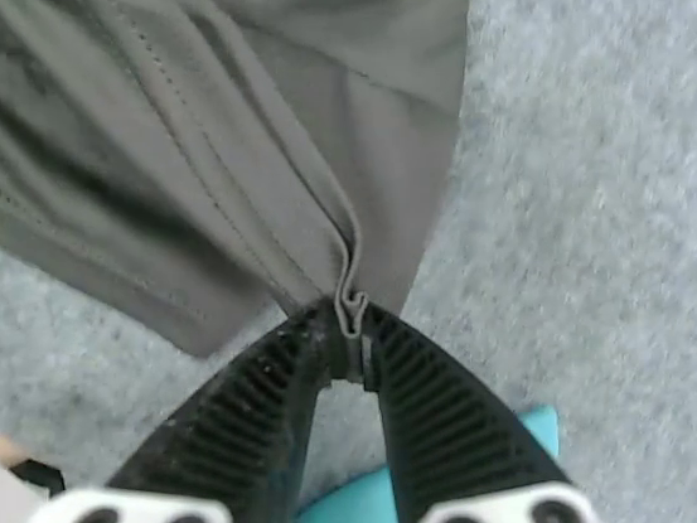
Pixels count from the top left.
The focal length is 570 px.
Prompt: What's the z-distance of point (207, 136) from the camera in cm? Leave out the unit.
Response: 18.1

Prompt: Please estimate how far point (464, 348) lies from point (130, 224). Give it in cm. Leave out the unit.
Response: 14.8

Prompt: Check: point (509, 455) nearer than 11 centimetres to camera? Write 1 for yes and 0 for no.
Response: 1

Prompt: Now determine: point (464, 348) or point (81, 338), which is farther from the camera?
Response: point (464, 348)

Prompt: I'd like the distance from the camera to point (566, 207). Give it in cm. Leave out the unit.
Response: 25.2

